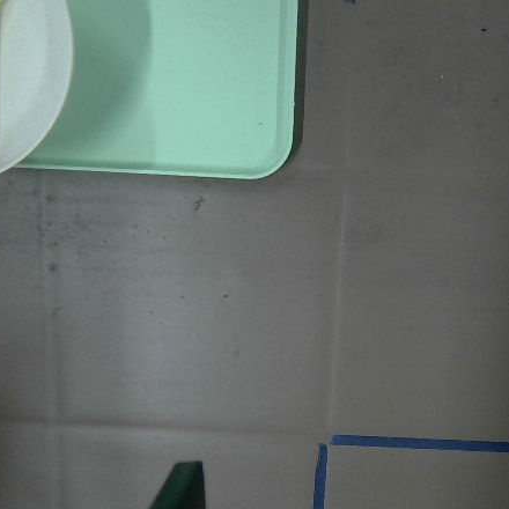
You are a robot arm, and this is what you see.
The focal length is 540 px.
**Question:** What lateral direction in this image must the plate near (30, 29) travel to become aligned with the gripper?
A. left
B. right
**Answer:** B

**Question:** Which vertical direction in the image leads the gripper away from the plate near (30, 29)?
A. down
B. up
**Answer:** A

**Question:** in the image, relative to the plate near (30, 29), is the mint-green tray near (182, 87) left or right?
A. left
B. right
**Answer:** B

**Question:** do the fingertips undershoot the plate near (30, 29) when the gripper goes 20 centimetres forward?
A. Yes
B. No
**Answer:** A

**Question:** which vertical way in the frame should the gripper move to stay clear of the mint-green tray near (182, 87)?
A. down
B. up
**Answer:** A

